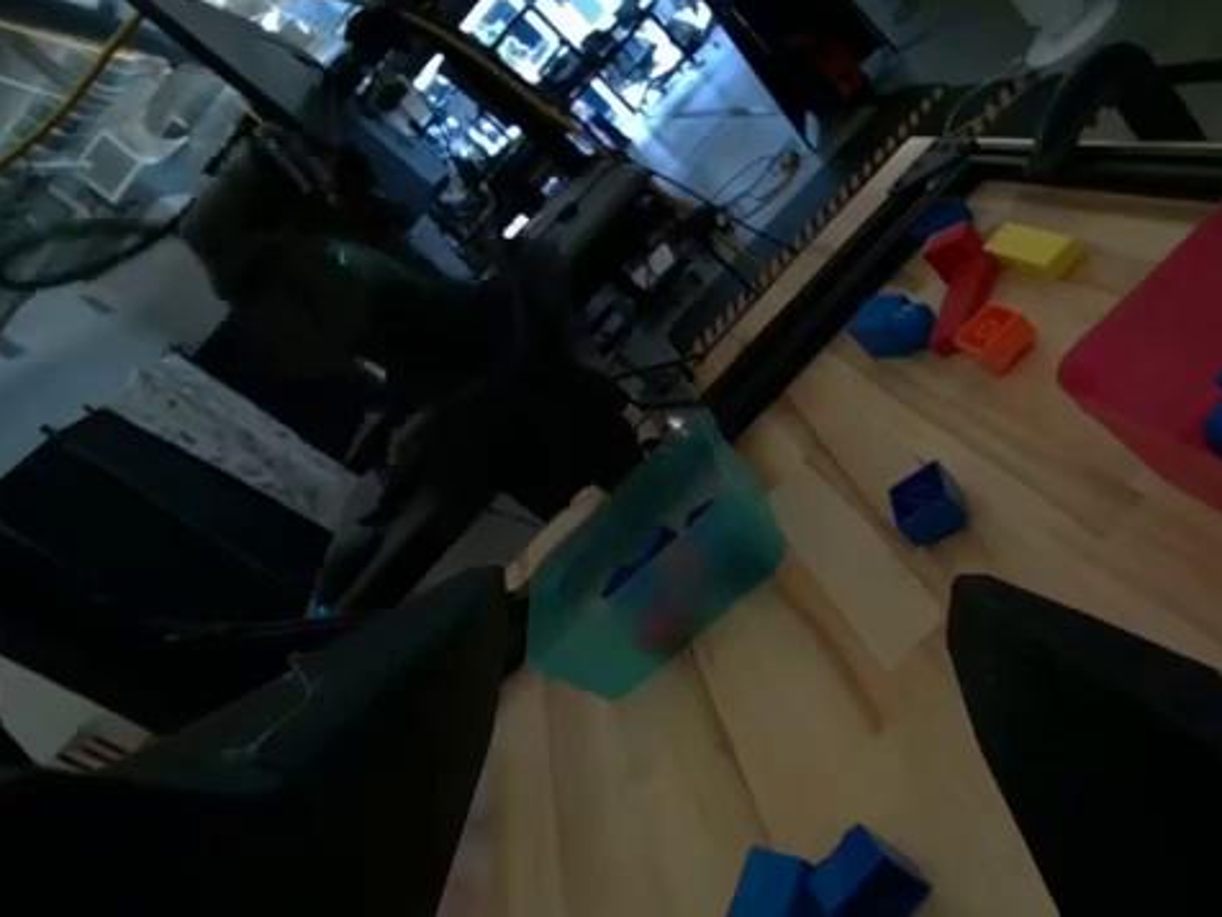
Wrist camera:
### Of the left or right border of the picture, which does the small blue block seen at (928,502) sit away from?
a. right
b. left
b

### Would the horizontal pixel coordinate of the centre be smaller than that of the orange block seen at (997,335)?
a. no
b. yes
b

